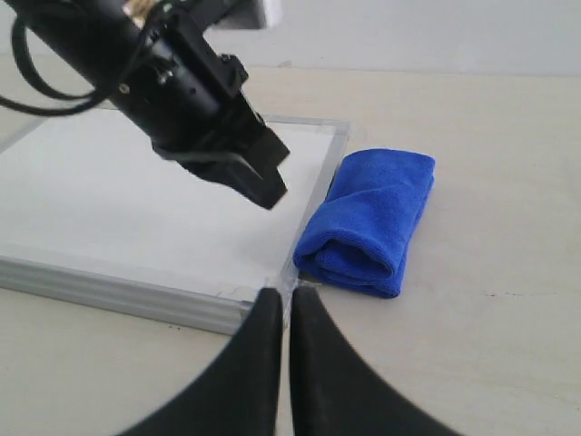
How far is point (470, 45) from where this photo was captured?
1.597 ft

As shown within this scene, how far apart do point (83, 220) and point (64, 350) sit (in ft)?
0.342

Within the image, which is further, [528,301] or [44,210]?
[44,210]

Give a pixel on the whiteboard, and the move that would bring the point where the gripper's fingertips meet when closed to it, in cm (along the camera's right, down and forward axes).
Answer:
(119, 201), offset (-13.5, -3.1, 23.9)

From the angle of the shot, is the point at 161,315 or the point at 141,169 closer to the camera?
the point at 161,315

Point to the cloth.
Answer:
(372, 222)

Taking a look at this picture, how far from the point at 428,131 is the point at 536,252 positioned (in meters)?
0.169

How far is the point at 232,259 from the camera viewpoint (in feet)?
0.961

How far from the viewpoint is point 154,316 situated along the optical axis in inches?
11.19

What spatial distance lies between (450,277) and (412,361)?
68 mm

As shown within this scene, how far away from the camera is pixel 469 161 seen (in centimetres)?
38.5

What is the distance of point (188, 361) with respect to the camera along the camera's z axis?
257mm

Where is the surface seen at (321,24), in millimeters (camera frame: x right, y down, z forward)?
(37, -200, 513)

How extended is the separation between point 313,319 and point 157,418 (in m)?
0.042

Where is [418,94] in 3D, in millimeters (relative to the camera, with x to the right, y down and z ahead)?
(141, -114, 488)

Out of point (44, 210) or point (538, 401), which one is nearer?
point (538, 401)

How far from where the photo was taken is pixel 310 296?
0.353 ft

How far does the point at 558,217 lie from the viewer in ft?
1.053

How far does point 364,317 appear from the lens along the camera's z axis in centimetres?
26.5
